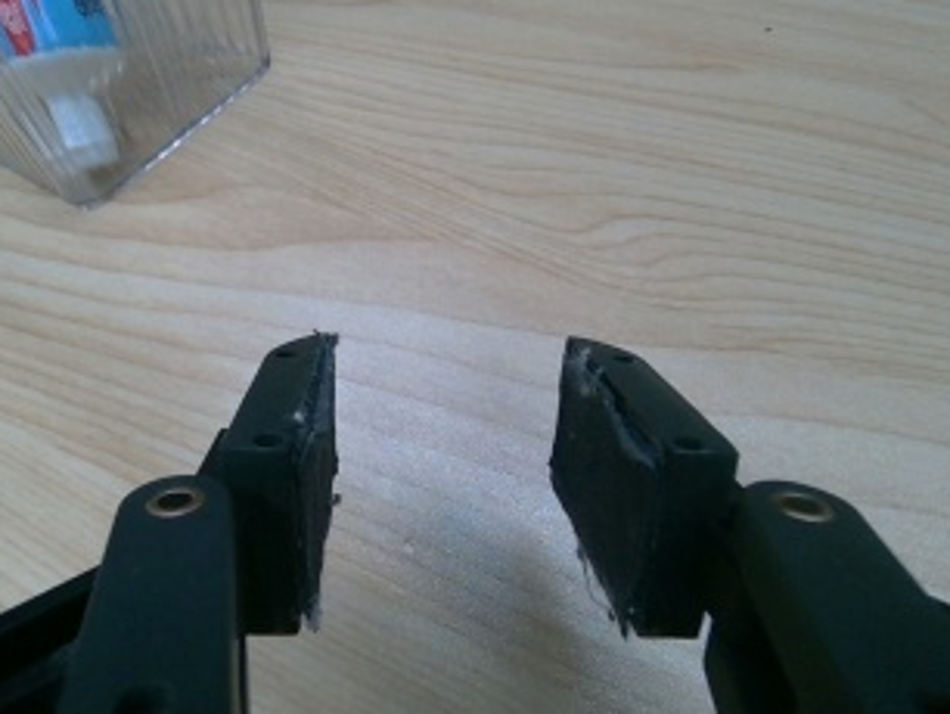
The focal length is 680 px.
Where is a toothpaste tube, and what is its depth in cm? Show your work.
Position in the image: (48, 32)
Edge pixels: (30, 85), (115, 49)
Size in the image = √((115 − 30)² + (85 − 49)²) = 92 px
Actual size ≈ 2.2 cm
Depth = focal length × actual size / size in the image = 680 × 2.2 / 92 = 16.3 cm
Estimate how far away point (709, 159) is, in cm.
17.6
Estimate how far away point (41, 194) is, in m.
0.191
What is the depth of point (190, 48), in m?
0.186
